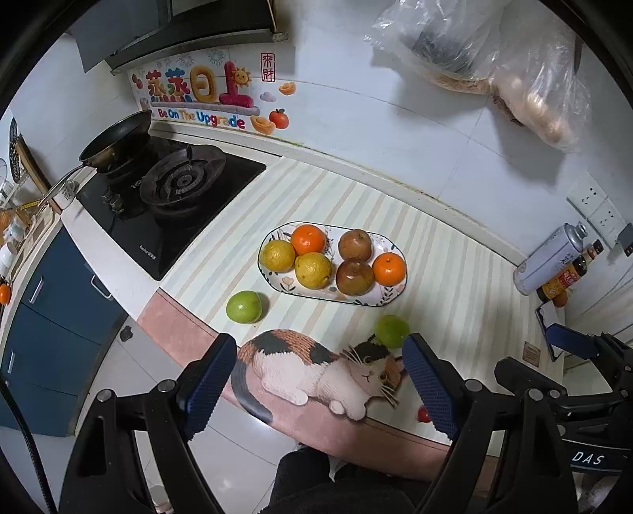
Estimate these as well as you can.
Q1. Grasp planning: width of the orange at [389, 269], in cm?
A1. About 6.0 cm

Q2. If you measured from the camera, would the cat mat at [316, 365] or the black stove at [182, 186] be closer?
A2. The cat mat

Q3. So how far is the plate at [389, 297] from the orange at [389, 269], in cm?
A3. About 5.1 cm

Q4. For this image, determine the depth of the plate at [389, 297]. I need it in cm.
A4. About 41.9 cm

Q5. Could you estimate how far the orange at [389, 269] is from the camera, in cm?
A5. About 40.9 cm

